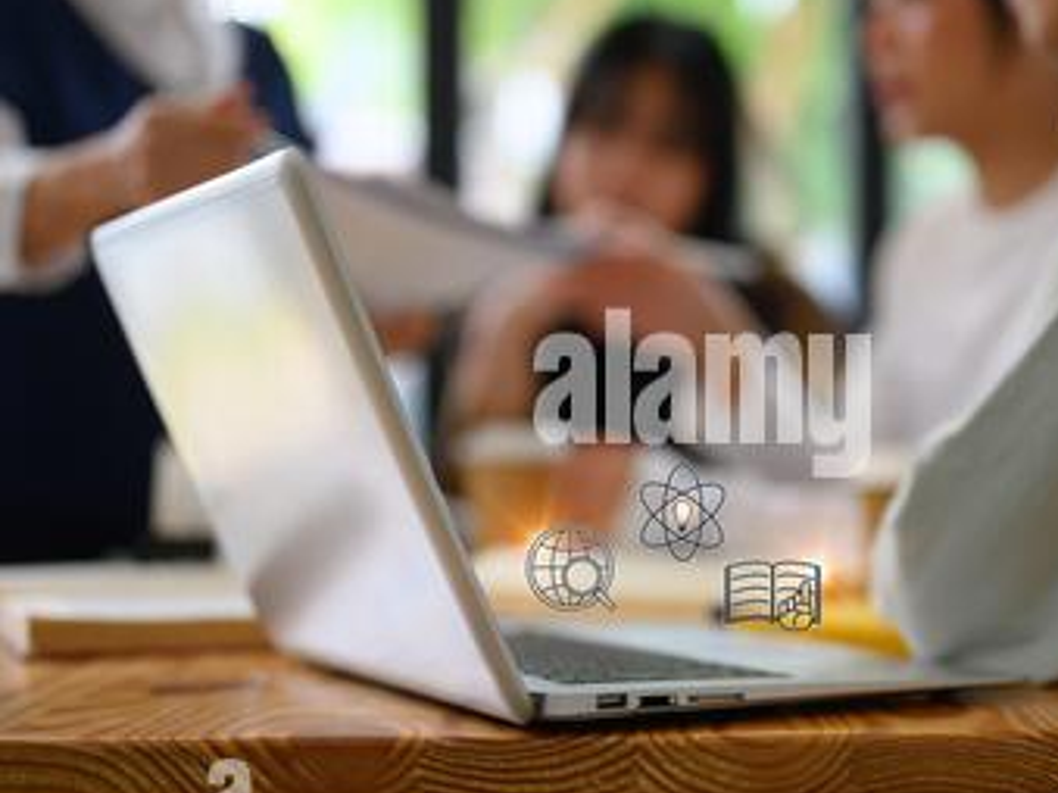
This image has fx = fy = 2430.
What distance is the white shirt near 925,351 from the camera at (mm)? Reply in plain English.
The distance from the camera to the white shirt near 925,351 is 1903 millimeters.
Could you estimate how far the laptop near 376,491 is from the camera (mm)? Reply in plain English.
By my estimate, the laptop near 376,491 is 963 millimeters from the camera.
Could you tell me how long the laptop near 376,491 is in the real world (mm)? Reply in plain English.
The real-world length of the laptop near 376,491 comes to approximately 321 millimeters.
